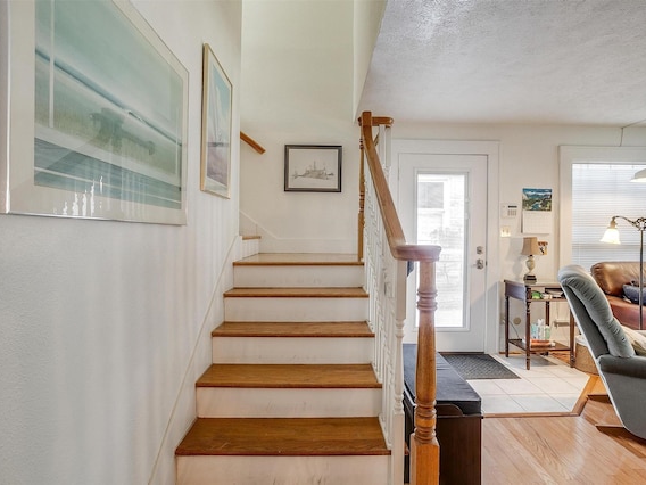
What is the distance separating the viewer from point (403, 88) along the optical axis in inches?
118

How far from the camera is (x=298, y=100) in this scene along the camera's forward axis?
391cm

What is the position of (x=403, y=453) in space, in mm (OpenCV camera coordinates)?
(330, 866, 1515)

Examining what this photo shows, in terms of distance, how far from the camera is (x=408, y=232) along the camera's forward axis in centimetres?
393

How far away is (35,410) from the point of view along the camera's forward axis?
0.83 meters

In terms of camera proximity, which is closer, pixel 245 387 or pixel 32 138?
pixel 32 138

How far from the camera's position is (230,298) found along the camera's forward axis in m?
2.32

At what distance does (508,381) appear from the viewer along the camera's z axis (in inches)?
124

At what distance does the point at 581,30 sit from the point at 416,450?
7.91 ft

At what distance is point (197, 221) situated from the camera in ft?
6.07

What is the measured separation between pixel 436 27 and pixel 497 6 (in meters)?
0.32

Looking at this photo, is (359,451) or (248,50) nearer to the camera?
(359,451)

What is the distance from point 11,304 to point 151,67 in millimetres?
886

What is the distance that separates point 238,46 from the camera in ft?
8.65

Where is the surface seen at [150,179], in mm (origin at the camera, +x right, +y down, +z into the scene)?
(-590, -217, 1285)

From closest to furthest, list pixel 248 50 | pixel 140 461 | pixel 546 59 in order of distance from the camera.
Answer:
pixel 140 461 < pixel 546 59 < pixel 248 50

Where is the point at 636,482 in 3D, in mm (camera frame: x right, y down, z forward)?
(1555, 1188, 1805)

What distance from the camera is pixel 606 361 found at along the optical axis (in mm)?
2132

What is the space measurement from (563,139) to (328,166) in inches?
103

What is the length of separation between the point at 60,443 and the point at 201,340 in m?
1.00

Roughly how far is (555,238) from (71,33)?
4.46m

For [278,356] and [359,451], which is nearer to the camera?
[359,451]

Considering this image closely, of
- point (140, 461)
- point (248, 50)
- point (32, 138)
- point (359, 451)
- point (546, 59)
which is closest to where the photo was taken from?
point (32, 138)
